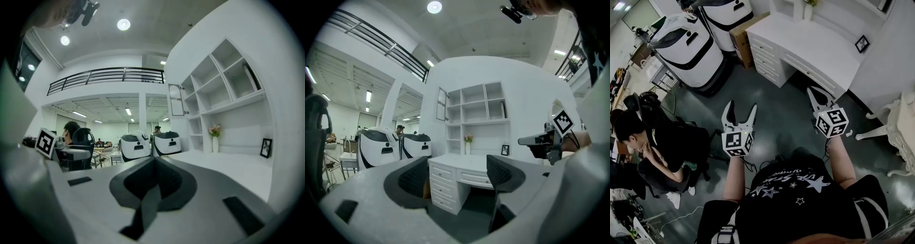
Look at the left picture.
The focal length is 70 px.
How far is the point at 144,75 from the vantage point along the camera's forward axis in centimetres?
255.1

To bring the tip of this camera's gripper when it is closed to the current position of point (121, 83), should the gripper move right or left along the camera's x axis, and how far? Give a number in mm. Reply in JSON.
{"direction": "left", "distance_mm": 1103}

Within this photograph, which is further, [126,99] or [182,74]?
[126,99]

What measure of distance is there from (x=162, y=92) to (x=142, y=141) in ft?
6.010

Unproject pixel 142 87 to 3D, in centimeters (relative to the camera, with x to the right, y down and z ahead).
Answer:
(-41.3, -113.7, 223.8)

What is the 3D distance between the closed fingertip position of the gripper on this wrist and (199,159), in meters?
0.810

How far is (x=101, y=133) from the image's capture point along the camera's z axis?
18.753 ft

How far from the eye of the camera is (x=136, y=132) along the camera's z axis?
127.2 centimetres

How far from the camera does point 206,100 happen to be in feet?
2.875

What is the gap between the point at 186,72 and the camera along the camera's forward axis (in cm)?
132.0

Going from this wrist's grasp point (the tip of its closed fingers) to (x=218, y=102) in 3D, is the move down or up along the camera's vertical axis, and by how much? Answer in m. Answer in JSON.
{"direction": "up", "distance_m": 0.288}

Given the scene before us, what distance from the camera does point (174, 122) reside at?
6.599 ft

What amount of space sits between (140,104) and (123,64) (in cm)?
241.2

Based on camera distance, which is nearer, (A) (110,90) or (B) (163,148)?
(B) (163,148)

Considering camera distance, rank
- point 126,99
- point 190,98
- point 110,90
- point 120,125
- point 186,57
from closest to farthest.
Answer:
point 190,98 < point 186,57 < point 110,90 < point 126,99 < point 120,125

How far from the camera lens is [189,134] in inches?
40.37

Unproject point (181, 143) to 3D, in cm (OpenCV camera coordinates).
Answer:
(65.4, 54.5, 163.0)

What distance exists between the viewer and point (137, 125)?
654.1 centimetres

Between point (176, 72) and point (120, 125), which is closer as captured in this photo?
point (176, 72)

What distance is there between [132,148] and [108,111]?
401.0cm

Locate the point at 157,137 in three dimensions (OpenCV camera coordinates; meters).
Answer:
(0.049, 0.350, 1.463)

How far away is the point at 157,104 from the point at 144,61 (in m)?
2.748

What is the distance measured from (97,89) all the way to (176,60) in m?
2.639

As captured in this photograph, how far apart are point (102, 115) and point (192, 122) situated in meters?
5.916

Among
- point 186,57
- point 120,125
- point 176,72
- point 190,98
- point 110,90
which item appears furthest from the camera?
point 120,125

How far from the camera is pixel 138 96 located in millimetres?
2393

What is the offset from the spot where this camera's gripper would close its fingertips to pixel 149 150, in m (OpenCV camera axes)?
(-0.085, 0.520, 1.216)
